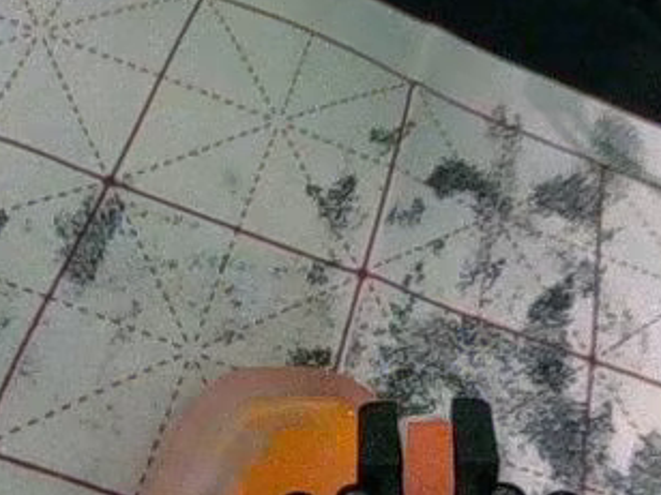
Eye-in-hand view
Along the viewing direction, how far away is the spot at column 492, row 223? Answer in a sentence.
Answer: By my estimate, the spot at column 492, row 223 is 13.7 inches from the camera.
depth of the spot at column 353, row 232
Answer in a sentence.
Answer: Looking through the camera, the spot at column 353, row 232 is about 12.9 inches away.
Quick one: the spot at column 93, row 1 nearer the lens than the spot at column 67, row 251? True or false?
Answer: False
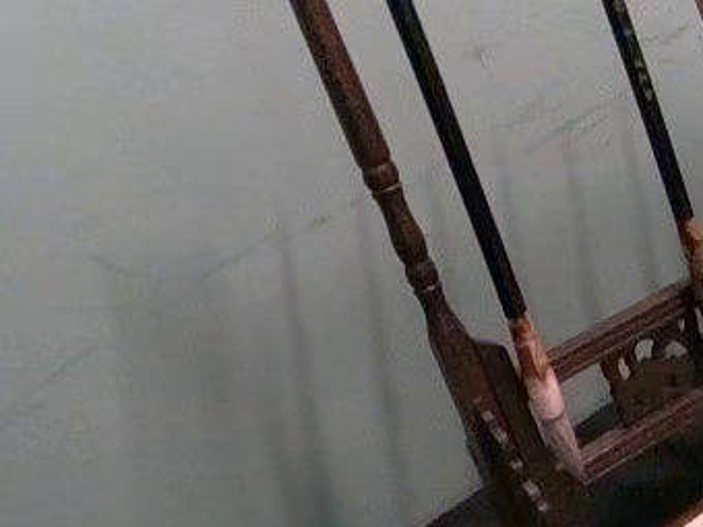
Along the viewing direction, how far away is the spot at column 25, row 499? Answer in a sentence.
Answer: By my estimate, the spot at column 25, row 499 is 12.3 inches from the camera.
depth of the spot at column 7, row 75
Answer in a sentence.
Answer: Looking through the camera, the spot at column 7, row 75 is about 11.6 inches away.
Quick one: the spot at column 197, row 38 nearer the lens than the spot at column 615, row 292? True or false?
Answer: True
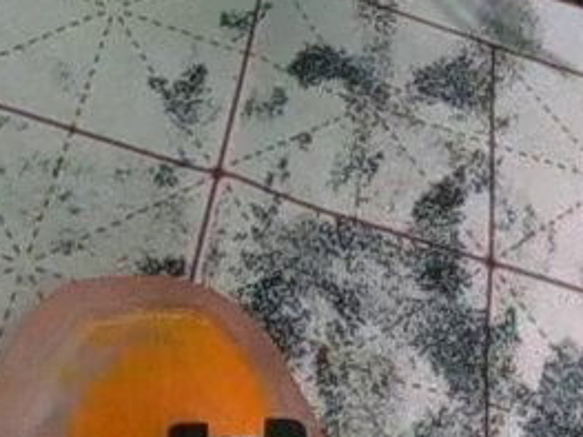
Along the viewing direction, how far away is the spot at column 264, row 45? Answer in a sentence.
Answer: By my estimate, the spot at column 264, row 45 is 12.4 inches from the camera.
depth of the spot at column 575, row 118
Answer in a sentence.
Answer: Looking through the camera, the spot at column 575, row 118 is about 13.8 inches away.
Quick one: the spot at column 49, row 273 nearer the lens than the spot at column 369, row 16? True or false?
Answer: True
